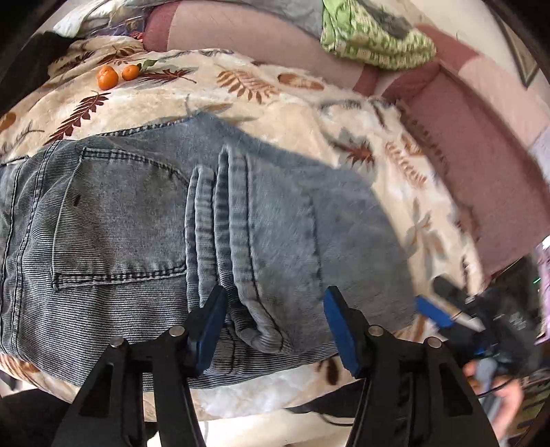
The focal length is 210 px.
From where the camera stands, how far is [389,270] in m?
0.19

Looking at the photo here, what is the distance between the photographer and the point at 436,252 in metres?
0.28

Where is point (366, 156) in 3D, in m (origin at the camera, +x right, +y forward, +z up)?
(0.163, 0.326, 0.140)

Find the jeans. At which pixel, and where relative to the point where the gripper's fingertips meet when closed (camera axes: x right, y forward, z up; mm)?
(213,220), offset (-45, 20, 47)

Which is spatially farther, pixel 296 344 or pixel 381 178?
pixel 381 178

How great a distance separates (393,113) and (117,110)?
2.621 ft

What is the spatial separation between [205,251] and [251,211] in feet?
0.16

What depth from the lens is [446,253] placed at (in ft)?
0.95

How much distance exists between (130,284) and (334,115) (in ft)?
1.40

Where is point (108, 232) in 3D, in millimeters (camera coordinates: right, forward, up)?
(-112, 111, 2)

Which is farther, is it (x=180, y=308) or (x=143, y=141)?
(x=143, y=141)

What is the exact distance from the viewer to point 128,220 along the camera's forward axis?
0.401 feet

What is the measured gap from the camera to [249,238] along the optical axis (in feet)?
0.50

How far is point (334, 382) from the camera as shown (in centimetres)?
15.4

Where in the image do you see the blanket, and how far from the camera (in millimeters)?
[281,110], 279 millimeters

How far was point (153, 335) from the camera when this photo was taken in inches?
3.99

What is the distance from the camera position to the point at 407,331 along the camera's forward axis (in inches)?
7.70

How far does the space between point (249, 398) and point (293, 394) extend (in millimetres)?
38
